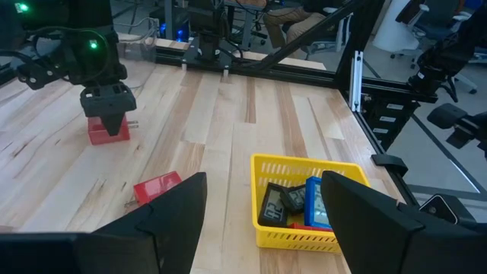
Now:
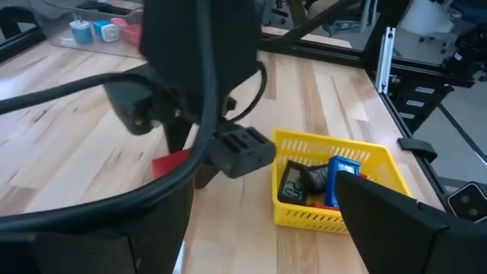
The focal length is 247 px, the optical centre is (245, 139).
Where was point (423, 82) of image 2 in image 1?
[392, 99]
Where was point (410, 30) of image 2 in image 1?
[382, 47]
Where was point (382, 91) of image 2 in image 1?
[355, 110]
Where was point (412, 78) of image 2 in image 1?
[382, 96]
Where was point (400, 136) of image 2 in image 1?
[373, 152]
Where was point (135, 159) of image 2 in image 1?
[118, 189]
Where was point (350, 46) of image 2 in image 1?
[324, 67]
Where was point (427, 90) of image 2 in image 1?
[397, 106]
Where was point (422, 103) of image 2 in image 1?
[394, 119]
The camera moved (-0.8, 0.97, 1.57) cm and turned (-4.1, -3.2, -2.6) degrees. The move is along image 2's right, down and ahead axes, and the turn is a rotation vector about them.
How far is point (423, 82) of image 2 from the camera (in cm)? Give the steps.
Match in image 1: (392, 99)
Lens distortion: small
Without the rotation = (392, 99) rotated by (4.1, 3.2, 2.6) degrees = (416, 86)
Parallax in x = 416 − 423 = -7 px, too small to triangulate
Depth ≈ 64.5 cm
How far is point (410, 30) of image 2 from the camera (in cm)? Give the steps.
Match in image 1: (382, 47)
Lens distortion: small
Without the rotation = (382, 47) rotated by (4.1, 3.2, 2.6) degrees = (410, 30)
Parallax in x = 410 − 410 = 0 px, too small to triangulate
Depth ≈ 361.2 cm
